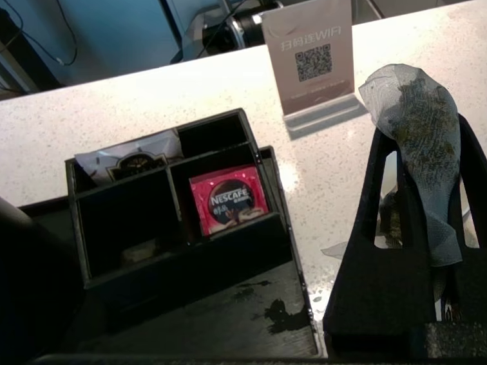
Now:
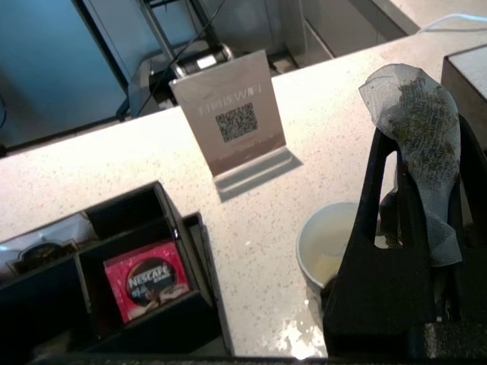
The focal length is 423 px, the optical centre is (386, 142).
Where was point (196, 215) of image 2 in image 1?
[269, 148]
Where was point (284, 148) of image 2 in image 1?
[352, 95]
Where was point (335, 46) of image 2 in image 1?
[389, 12]
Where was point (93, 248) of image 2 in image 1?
[183, 163]
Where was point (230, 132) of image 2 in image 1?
[306, 71]
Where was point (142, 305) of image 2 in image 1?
[222, 222]
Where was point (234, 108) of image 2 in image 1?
[313, 47]
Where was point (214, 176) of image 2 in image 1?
[285, 115]
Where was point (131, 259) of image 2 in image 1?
[213, 179]
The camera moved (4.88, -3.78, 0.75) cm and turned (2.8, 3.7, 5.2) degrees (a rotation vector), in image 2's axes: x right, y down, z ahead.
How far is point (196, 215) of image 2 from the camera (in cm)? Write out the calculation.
In image 1: (269, 148)
Lens distortion: small
Without the rotation = (269, 148) rotated by (-2.8, -3.7, -5.2) degrees = (241, 181)
Disparity in x = 241 − 196 = 45 px
Pixels from centre = 241 − 386 = -145 px
Depth = (focal length × move right − pixels from centre × move ahead) / disparity = (423 × 4.88 − (-145) × 0.75) / 45 = (2064.24 − (-108.75)) / 45 = 2172.99 / 45 = 48.3 cm
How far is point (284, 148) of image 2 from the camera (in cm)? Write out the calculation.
In image 1: (352, 95)
Lens distortion: small
Without the rotation = (352, 95) rotated by (-2.8, -3.7, -5.2) degrees = (321, 120)
Disparity in x = 321 − 284 = 37 px
Pixels from centre = 321 − 386 = -65 px
Depth = (focal length × move right − pixels from centre × move ahead) / disparity = (423 × 4.88 − (-65) × 0.75) / 37 = (2064.24 − (-48.75)) / 37 = 2112.99 / 37 = 57.1 cm
